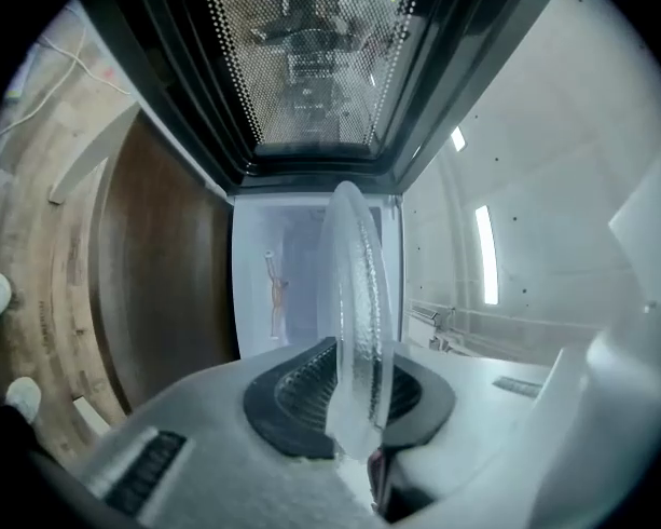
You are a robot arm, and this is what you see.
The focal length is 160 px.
[request] Depth estimate for point x=436, y=213, please. Use meters. Answer in a sentence.
[reply] I'd estimate 3.30 m.
[request] Estimate the distance from the camera to point x=440, y=175. Use meters. Answer in a sentence.
[reply] Point x=440, y=175 sits about 3.02 m away.
[request] If I'm looking through this camera, how far away is point x=440, y=188 (meters)? Tell me briefly.
[reply] Estimated at 3.09 m.
[request] Give me the depth of point x=452, y=269. Use meters. Tell me briefly.
[reply] Somewhere near 2.87 m.
[request] Measure the straight-line distance from point x=437, y=167 to point x=436, y=213. Use meters. Tell me briefly.
[reply] approx 1.12 m
[request] Give the depth of point x=448, y=186 relative to the camera. Use meters. Tell me briefly.
[reply] Roughly 2.86 m from the viewpoint.
